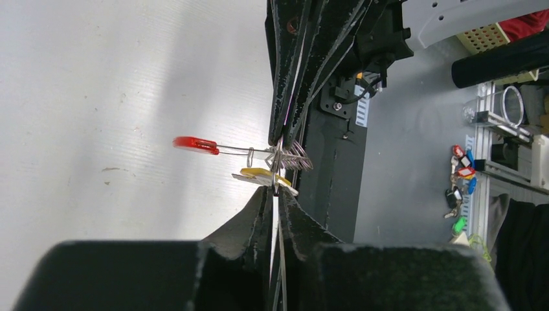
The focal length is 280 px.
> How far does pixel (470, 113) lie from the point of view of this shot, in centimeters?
70
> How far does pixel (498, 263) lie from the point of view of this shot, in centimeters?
85
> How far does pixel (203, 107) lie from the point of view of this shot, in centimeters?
38
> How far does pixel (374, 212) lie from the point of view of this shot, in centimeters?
53
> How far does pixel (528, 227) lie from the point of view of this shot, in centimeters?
85
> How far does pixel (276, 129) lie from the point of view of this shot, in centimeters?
13
